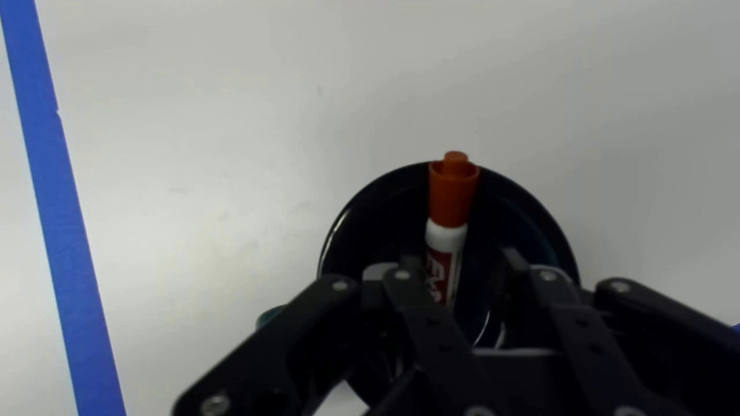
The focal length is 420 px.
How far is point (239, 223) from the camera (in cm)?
26.2
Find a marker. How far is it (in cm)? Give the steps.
Position in the image: (453, 172)
Edge pixels: (426, 224), (466, 232)
Span in the image = √((466 − 426)² + (232 − 224)²) = 41 px
Physical span ≈ 1.6 cm
Depth = focal length × physical span / span in the image = 420 × 1.6 / 41 = 16.4 cm
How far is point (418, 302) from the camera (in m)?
0.109
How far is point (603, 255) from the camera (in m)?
0.263
